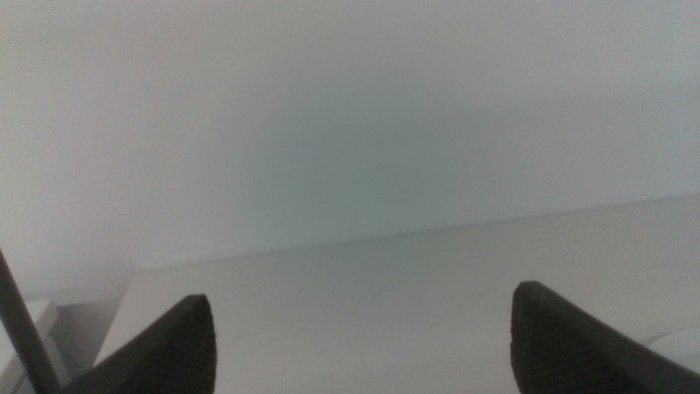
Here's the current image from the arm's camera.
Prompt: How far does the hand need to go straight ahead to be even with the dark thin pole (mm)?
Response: 251 millimeters

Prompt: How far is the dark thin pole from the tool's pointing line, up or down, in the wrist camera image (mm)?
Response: down 192 millimeters

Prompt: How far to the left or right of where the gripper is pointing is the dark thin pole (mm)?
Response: left 281 millimeters

